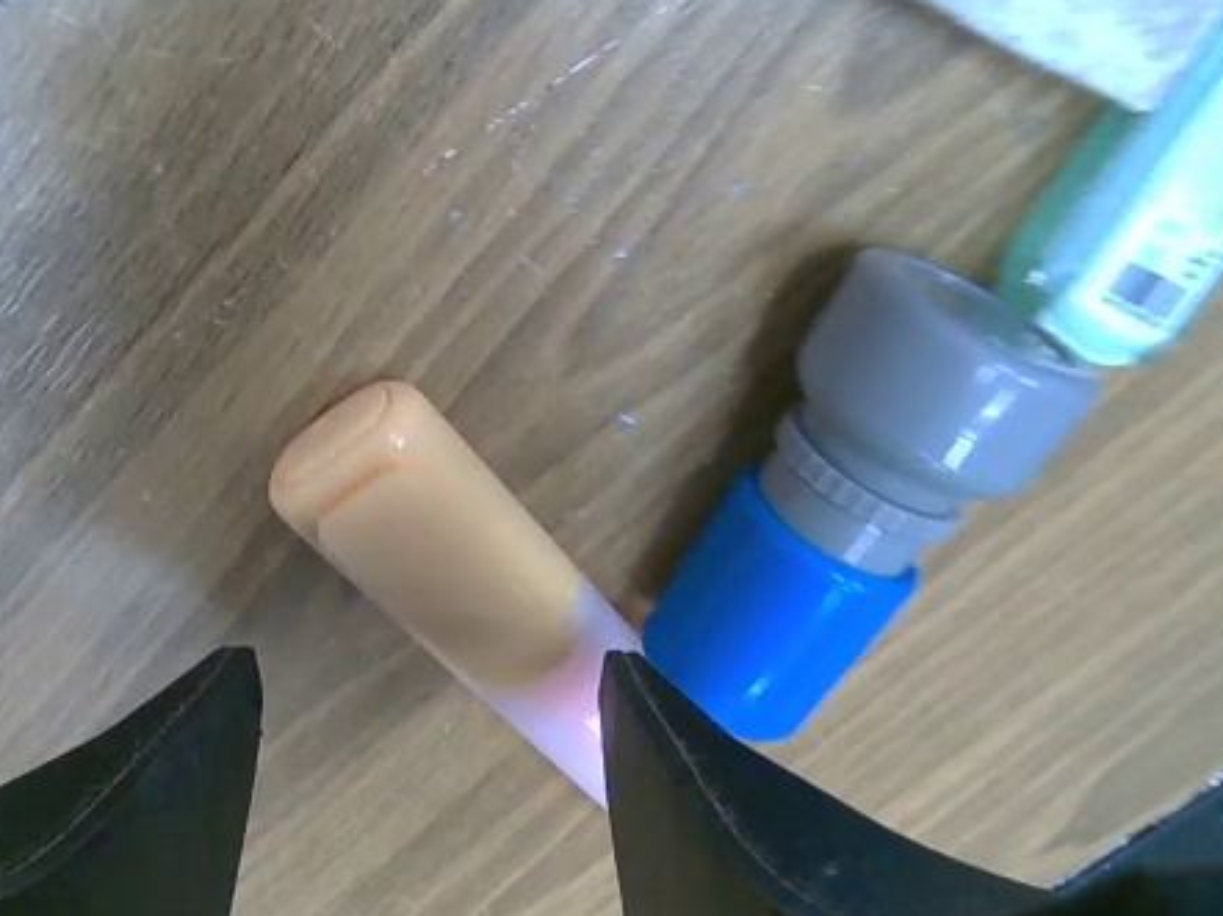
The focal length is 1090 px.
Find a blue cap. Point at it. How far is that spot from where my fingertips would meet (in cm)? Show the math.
Where the fingertips would meet: at (428, 673), depth ≈ 14.9 cm
Blue cap: at (765, 621), depth ≈ 14.4 cm
Ahead = object depth - fingertip depth = 14.4 - 14.9 = -0.5 cm
Right of the fingertips ≈ 4.5 cm
Down from the fingertips ≈ -0.7 cm
Straight-line distance = √(ahead² + right² + down²) = √((-0.5)² + 4.5² + (-0.7)²) = 4.6 cm
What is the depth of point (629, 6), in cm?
11.9
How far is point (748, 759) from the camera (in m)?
0.102
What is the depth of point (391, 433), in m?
0.134
